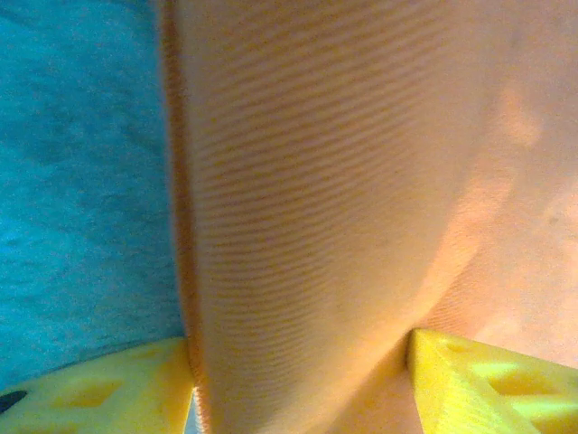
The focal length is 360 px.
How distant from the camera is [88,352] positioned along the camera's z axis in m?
0.079

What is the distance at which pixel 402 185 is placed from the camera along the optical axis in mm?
71

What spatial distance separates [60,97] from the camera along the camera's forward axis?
2.53 inches

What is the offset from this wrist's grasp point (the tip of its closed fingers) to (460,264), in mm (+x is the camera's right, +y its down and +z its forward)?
(45, -22, 5)

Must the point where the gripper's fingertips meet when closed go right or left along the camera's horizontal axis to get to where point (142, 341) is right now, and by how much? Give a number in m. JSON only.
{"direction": "left", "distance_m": 0.037}

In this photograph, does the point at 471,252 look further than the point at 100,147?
Yes

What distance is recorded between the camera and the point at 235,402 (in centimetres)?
8.1

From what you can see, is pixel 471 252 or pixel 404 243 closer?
pixel 404 243

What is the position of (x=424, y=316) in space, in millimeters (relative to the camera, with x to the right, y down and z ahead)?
(35, 27, 96)

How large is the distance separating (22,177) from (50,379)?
39mm

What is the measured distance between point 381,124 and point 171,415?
0.247ft

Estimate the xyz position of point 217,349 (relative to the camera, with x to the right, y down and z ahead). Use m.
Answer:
(-0.017, 0.029, 0.077)

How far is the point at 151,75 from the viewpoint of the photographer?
0.067 m

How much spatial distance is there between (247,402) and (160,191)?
2.03 inches

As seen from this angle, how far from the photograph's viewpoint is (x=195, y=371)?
0.088 meters

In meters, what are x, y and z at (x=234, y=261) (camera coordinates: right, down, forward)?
(-0.011, 0.008, 0.067)

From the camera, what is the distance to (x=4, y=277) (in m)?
0.068

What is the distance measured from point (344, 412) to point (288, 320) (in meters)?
0.044

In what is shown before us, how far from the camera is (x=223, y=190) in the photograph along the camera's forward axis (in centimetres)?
6.3

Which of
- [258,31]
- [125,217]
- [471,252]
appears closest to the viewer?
[258,31]

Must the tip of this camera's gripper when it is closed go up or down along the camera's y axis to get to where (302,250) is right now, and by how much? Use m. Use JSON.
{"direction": "up", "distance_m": 0.029}

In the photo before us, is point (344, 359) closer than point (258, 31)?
No

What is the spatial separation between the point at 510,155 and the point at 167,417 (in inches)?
4.12

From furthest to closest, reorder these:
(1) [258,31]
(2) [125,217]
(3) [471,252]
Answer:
(3) [471,252] → (2) [125,217] → (1) [258,31]

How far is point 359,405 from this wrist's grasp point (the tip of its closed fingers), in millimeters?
26

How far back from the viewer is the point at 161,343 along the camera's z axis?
3.27 inches
